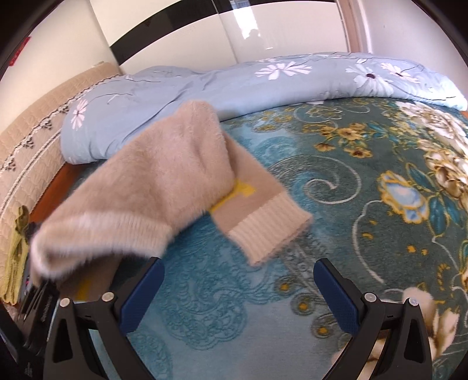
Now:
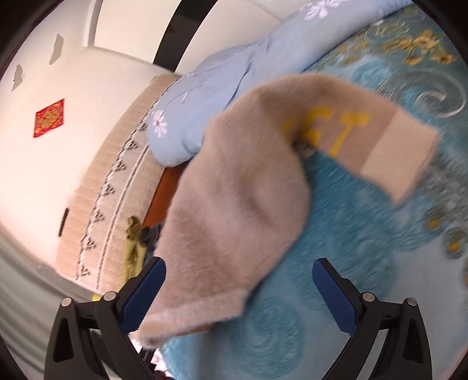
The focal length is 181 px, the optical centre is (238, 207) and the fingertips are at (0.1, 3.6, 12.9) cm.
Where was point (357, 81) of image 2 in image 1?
[261, 151]
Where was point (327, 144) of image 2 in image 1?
[207, 201]
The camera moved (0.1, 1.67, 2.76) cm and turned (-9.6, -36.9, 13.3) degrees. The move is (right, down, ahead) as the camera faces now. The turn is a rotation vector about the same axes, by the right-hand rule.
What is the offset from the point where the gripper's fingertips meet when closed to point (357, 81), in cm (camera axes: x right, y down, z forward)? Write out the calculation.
Match in image 1: (261, 151)
Lens distortion: too large to triangulate
Depth by eye ≈ 15.8 cm
Right of the camera ≈ 16.0 cm
Down from the camera ≈ -16.9 cm
Offset = (right, down, depth) - fingertips = (16.0, -16.9, 15.8) - (0.1, 3.6, 12.9) = (15.9, -20.5, 2.9) cm
Is that point where the fingertips would close? no
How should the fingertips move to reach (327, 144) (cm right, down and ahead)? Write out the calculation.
Match in image 1: (207, 201)
Lens distortion: too large to triangulate
Depth by eye ≈ 17.6 cm
Right of the camera ≈ 9.9 cm
Down from the camera ≈ -7.0 cm
Offset = (right, down, depth) - fingertips = (9.9, -7.0, 17.6) - (0.1, 3.6, 12.9) = (9.8, -10.6, 4.7) cm
Is that point where the fingertips would close? no
